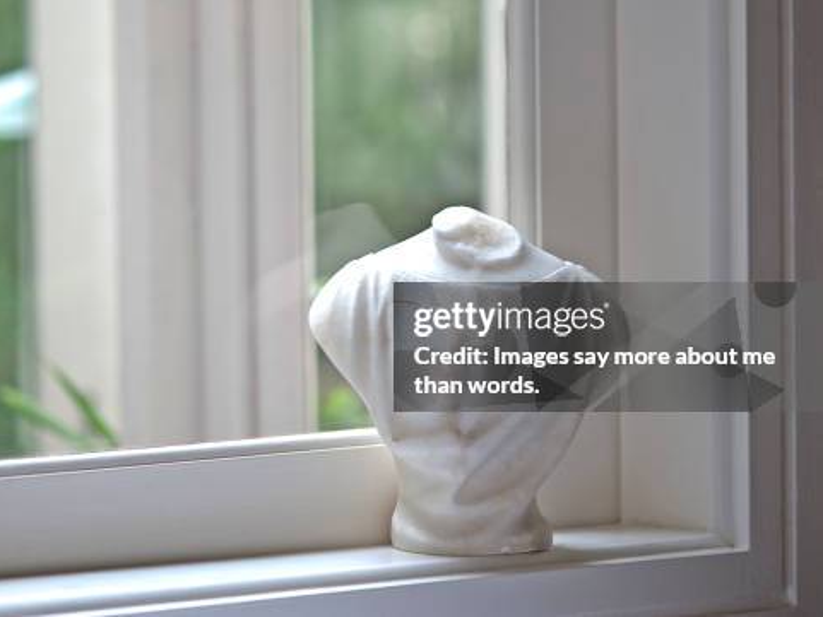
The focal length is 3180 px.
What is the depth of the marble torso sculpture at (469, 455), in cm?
140.4
